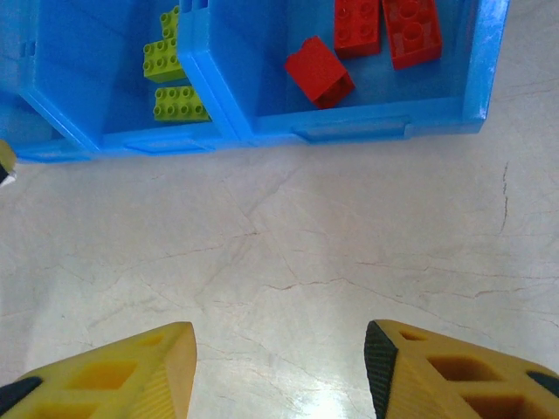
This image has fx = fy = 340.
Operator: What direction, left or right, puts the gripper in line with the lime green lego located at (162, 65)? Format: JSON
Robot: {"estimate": "left"}
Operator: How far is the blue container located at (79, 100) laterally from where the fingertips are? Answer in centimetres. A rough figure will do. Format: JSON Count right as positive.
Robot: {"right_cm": -17}
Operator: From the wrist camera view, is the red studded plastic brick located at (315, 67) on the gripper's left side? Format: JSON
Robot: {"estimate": false}
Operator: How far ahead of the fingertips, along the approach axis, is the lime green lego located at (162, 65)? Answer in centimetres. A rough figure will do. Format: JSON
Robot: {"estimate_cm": 27}
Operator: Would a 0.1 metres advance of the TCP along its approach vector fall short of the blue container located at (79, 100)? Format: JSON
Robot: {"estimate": true}
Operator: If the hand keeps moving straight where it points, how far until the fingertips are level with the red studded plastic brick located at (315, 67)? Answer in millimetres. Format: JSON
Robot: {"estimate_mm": 197}
